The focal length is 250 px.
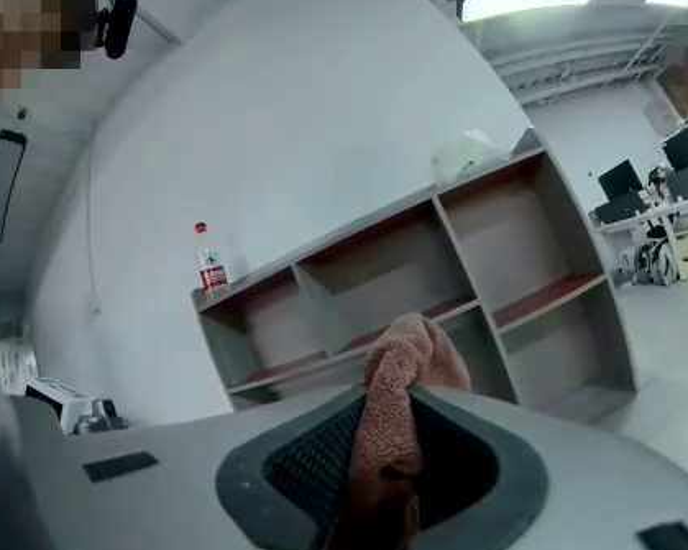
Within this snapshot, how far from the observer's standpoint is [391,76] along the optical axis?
595mm

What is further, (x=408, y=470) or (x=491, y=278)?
(x=491, y=278)

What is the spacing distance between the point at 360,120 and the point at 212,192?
53.3 cm

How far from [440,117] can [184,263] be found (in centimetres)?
92.9

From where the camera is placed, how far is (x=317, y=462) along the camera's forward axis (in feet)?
0.260

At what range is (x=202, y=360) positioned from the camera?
0.786 meters

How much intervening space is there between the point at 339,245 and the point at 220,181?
1.756ft

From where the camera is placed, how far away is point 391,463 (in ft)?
0.297

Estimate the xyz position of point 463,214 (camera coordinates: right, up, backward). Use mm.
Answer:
(280, 144, -531)

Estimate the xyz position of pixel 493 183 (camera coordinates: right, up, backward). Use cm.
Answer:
(32.3, 20.4, -46.3)

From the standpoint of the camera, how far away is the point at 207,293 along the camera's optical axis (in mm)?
631

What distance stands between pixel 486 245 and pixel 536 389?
0.380m

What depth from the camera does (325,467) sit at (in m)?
0.083

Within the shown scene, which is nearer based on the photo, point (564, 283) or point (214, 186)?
point (564, 283)

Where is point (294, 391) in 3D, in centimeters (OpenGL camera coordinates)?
(-14.2, -32.4, -66.2)

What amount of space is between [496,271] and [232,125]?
3.114ft

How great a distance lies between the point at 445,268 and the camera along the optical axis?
54.2 cm

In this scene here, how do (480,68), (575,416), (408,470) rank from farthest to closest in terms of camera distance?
(480,68), (575,416), (408,470)

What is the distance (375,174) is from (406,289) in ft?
0.995

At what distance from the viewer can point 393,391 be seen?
100mm

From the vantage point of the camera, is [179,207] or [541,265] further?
[179,207]

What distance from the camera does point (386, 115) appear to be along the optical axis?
1.962 ft

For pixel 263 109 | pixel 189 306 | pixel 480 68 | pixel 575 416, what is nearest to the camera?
pixel 575 416
